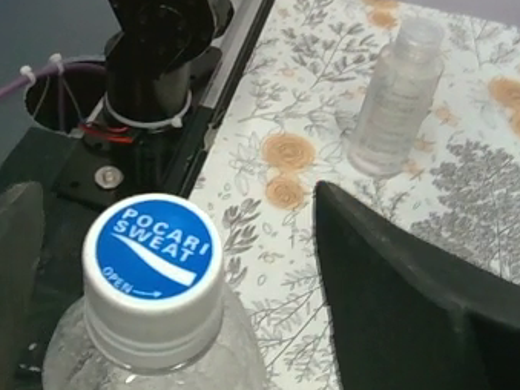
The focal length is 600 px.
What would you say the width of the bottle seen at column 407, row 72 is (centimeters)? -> Approximately 4 centimeters.
